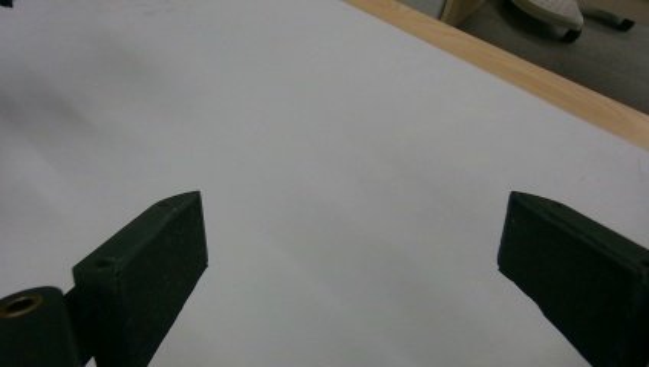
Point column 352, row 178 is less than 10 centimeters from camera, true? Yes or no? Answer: no
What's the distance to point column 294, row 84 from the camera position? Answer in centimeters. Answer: 31.4 centimeters from the camera.
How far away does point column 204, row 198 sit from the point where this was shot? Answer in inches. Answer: Around 9.4 inches.
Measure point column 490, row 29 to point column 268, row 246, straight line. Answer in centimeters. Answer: 169.6 centimeters
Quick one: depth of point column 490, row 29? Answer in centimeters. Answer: It's roughly 151.6 centimeters from the lens.
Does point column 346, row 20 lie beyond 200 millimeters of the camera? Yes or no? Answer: yes
